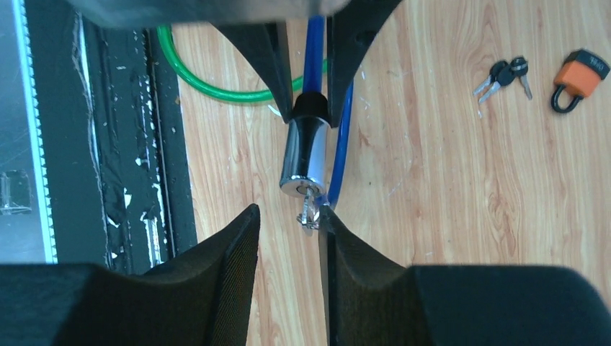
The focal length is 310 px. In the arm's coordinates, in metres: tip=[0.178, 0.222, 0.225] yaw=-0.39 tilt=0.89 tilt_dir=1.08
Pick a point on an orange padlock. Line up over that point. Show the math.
Orange padlock: at (584, 71)
Spot straight below the gripper: (275, 191)
Gap right in the image ≈ 0.364 m
Gap up in the image ≈ 0.141 m
Image right, in the arm's axes = (cos(yaw), sin(yaw)) = (cos(-0.39), sin(-0.39)) = (0.925, -0.380)
Image up, in the arm's axes = (-sin(yaw), cos(yaw)) = (0.380, 0.925)
Move = gap right × image right + gap up × image up = 0.364 × (0.925, -0.380) + 0.141 × (0.380, 0.925) = (0.390, -0.008) m
Goal = tip + move = (0.178, 0.222) + (0.390, -0.008) = (0.568, 0.214) m
Length of the move = √(0.390² + (-0.008)²) = 0.390 m
Already lined up (within 0.02 m)? 0.390 ≥ 0.02, so no
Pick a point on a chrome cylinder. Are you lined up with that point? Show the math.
Chrome cylinder: at (302, 176)
Spot straight below the gripper: (275, 191)
Gap right in the image ≈ 0.006 m
Gap up in the image ≈ 0.017 m
Image right, in the arm's axes = (cos(yaw), sin(yaw)) = (cos(-0.39), sin(-0.39)) = (0.925, -0.380)
Image up, in the arm's axes = (-sin(yaw), cos(yaw)) = (0.380, 0.925)
Move = gap right × image right + gap up × image up = 0.006 × (0.925, -0.380) + 0.017 × (0.380, 0.925) = (0.012, 0.013) m
Goal = tip + move = (0.178, 0.222) + (0.012, 0.013) = (0.190, 0.235) m
Length of the move = √(0.012² + 0.013²) = 0.018 m
Lined up (within 0.02 m)? 0.018 < 0.02, so yes
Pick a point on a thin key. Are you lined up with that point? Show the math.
Thin key: at (506, 76)
Spot straight below the gripper: (275, 191)
Gap right in the image ≈ 0.272 m
Gap up in the image ≈ 0.137 m
Image right, in the arm's axes = (cos(yaw), sin(yaw)) = (cos(-0.39), sin(-0.39)) = (0.925, -0.380)
Image up, in the arm's axes = (-sin(yaw), cos(yaw)) = (0.380, 0.925)
Move = gap right × image right + gap up × image up = 0.272 × (0.925, -0.380) + 0.137 × (0.380, 0.925) = (0.304, 0.023) m
Goal = tip + move = (0.178, 0.222) + (0.304, 0.023) = (0.482, 0.245) m
Length of the move = √(0.304² + 0.023²) = 0.305 m
Lined up (within 0.02 m)? 0.305 ≥ 0.02, so no
